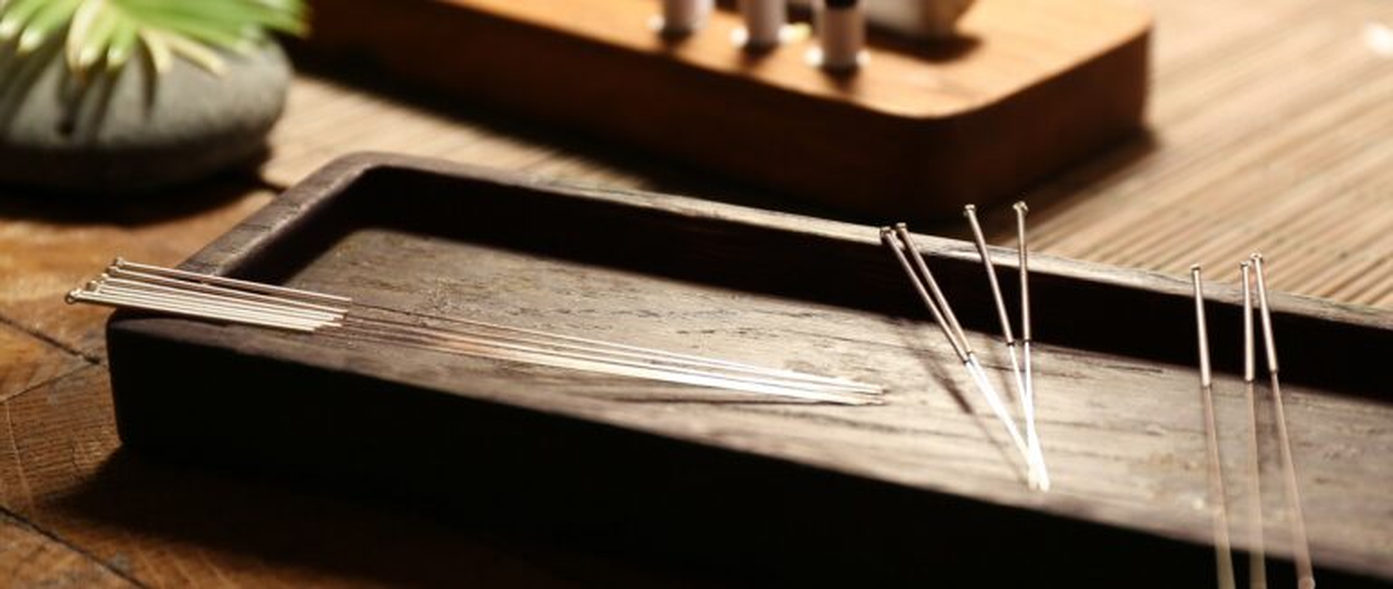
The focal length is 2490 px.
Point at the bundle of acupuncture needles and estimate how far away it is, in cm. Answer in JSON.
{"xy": [438, 337], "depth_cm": 21.6}
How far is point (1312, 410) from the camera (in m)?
0.21
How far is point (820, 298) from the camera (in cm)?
22.7
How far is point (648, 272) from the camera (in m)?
0.23
